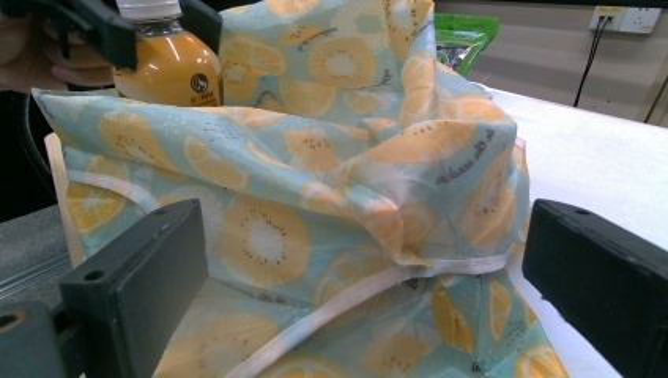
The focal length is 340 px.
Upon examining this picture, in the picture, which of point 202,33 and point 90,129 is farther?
point 202,33

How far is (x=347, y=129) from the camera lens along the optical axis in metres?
0.184

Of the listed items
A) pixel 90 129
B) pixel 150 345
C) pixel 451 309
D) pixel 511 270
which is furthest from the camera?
pixel 511 270

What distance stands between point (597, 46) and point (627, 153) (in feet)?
4.002

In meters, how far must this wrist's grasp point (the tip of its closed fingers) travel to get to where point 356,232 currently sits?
0.041

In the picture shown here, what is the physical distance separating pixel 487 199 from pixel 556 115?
0.333 meters

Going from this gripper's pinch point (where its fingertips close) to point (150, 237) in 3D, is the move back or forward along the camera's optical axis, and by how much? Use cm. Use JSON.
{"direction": "back", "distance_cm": 4.5}

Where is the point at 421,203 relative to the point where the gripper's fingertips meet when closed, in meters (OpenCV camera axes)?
(0.026, 0.000, 0.022)

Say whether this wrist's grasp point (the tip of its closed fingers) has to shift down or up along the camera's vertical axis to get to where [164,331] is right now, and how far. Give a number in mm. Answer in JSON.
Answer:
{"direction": "down", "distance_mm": 23}

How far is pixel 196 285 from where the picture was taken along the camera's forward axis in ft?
0.286

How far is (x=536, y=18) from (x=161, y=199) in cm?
159.0

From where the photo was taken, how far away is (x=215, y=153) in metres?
0.151

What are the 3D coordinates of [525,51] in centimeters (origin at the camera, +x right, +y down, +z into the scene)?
(78.8, -56.4, 139.5)

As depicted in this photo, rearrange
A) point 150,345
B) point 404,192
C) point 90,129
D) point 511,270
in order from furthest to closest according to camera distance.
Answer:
point 511,270
point 90,129
point 404,192
point 150,345

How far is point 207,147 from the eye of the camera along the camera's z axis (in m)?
0.153

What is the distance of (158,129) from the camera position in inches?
6.31

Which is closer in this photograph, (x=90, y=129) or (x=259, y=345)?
(x=259, y=345)

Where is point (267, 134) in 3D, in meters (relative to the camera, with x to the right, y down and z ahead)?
(-0.032, -0.026, 0.168)

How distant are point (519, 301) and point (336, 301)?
0.308ft

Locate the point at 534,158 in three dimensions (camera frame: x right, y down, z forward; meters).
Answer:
(0.196, -0.029, 0.331)

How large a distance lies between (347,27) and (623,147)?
31.4 cm

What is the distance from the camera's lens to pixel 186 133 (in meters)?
0.156

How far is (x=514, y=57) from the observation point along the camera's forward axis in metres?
1.437

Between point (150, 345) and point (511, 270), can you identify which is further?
point (511, 270)

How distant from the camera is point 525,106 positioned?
0.436 meters

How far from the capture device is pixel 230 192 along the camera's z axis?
0.165 meters

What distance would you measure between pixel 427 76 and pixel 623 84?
1508mm
